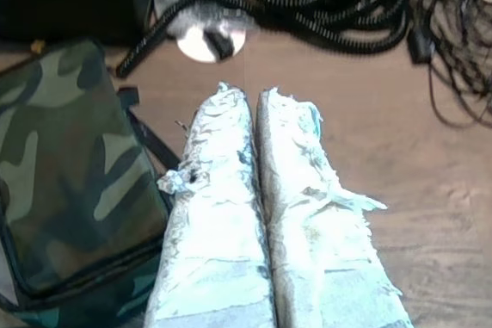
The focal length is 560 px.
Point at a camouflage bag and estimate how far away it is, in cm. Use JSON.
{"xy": [54, 202], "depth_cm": 62.5}
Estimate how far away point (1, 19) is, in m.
0.90
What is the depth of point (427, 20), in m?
0.94
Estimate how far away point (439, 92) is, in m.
0.88
